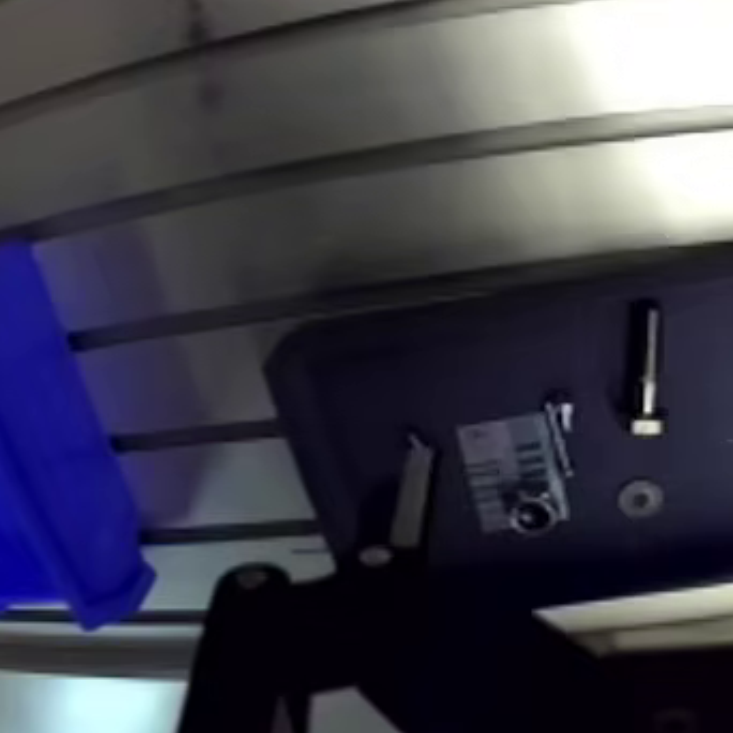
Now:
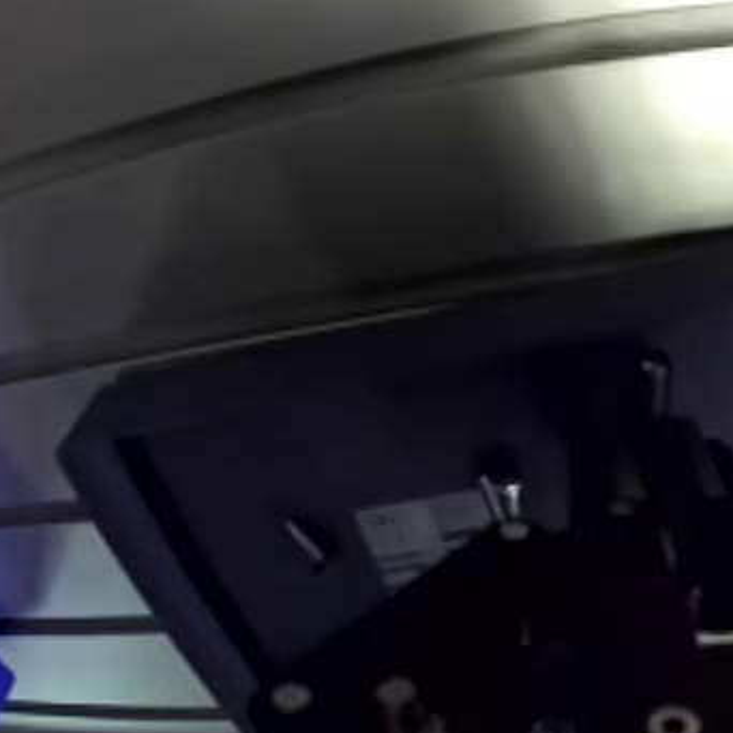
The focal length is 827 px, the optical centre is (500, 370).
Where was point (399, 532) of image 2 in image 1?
[487, 444]
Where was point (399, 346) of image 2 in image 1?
[503, 306]
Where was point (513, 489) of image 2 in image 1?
[567, 408]
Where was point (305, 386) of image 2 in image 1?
[442, 328]
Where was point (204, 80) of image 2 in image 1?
[387, 133]
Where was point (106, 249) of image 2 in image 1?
[303, 238]
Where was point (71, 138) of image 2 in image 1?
[287, 162]
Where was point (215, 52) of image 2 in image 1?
[396, 116]
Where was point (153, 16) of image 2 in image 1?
[356, 89]
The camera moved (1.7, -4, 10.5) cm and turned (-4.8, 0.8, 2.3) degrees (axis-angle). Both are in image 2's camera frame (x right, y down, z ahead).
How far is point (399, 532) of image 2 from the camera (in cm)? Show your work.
Match in image 1: (487, 444)
Lens distortion: small
Corrected for the turn = (487, 444) rotated by (4.8, -0.8, -2.3) degrees = (477, 375)
Shift in y = 375 - 532 = -157 px
Pixels from centre = 375 - 370 = 5 px
Depth = (focal length × move down - pixels from centre × move ahead) / shift = (827 × (-4) - 5 × 10.5) / (-157) = (-3308 - 52.5) / (-157) = -3360.5 / (-157) = 21.4 cm
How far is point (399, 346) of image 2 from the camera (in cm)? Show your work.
Match in image 1: (503, 306)
Lens distortion: small
Corrected for the turn = (503, 306) rotated by (4.8, -0.8, -2.3) degrees = (487, 236)
Shift in y = 236 - 346 = -110 px
Pixels from centre = 236 - 370 = -134 px
Depth = (focal length × move down - pixels from centre × move ahead) / shift = (827 × (-4) - (-134) × 10.5) / (-110) = (-3308 - (-1407)) / (-110) = -1901 / (-110) = 17.3 cm
